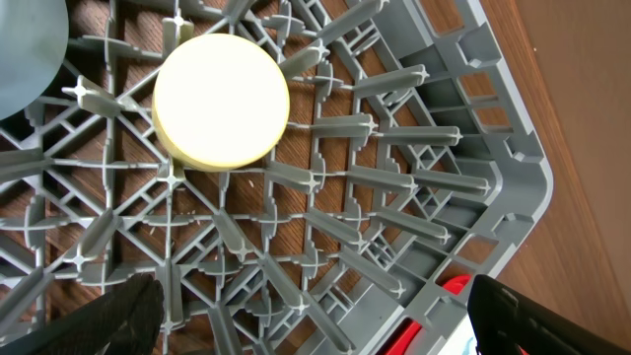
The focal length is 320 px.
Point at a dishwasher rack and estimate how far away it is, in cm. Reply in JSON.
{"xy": [394, 177], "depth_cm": 22.5}
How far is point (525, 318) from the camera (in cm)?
6.9
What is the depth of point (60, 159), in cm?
20.1
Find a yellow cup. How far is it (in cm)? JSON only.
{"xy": [222, 102], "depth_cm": 13.5}
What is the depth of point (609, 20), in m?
0.459
